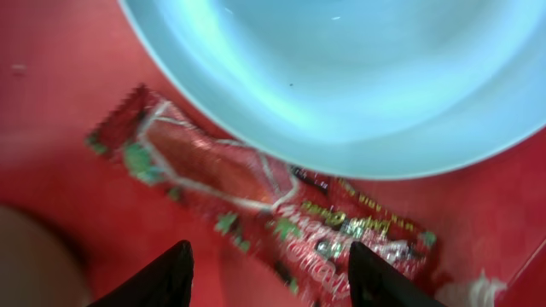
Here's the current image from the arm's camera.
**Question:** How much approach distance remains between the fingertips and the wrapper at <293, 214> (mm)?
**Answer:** 25

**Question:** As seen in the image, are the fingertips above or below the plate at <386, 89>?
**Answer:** below

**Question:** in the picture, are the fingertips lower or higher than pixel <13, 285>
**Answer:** higher

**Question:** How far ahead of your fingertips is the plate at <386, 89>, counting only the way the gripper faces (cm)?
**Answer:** 3.7

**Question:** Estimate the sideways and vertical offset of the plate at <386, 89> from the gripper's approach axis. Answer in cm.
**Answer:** right 4.5; up 4.9

